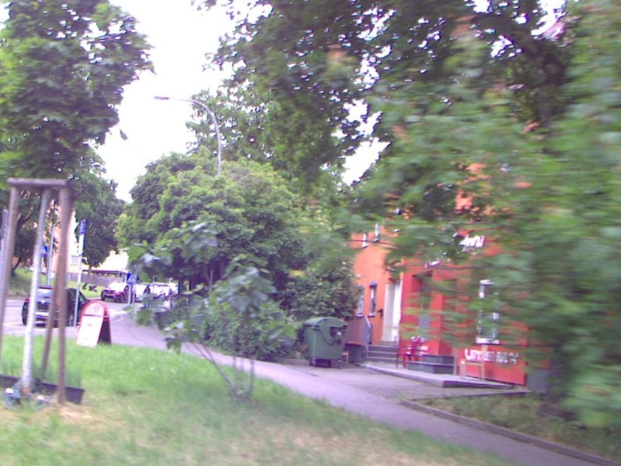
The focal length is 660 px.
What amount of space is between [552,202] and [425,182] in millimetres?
694

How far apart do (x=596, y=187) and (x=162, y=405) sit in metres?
5.50

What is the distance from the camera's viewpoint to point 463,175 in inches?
155

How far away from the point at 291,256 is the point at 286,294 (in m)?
1.17

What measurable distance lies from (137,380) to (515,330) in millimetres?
6464

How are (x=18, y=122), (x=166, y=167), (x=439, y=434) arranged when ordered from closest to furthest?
(x=18, y=122)
(x=439, y=434)
(x=166, y=167)

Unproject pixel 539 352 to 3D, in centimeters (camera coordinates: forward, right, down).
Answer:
(345, 110, 57)

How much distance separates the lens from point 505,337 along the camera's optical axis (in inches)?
138

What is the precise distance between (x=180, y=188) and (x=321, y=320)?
5.96 meters

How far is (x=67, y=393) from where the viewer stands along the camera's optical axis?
6854 millimetres

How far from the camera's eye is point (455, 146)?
3446 mm

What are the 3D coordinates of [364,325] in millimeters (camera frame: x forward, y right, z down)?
(22633, 1737, 2972)

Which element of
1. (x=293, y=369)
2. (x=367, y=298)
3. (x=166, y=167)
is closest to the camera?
(x=293, y=369)

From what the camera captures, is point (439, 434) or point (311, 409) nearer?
point (311, 409)

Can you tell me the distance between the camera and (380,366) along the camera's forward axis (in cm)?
2117

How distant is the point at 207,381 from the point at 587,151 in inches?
334

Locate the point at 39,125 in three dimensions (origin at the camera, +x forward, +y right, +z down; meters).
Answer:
(6.76, -2.84, -1.11)

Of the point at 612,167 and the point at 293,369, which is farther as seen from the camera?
the point at 293,369

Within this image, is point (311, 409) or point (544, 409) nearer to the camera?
point (311, 409)

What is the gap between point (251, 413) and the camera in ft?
26.4

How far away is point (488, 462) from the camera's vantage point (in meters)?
7.69

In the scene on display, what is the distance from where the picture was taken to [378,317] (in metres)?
25.5

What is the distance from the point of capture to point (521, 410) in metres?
11.4
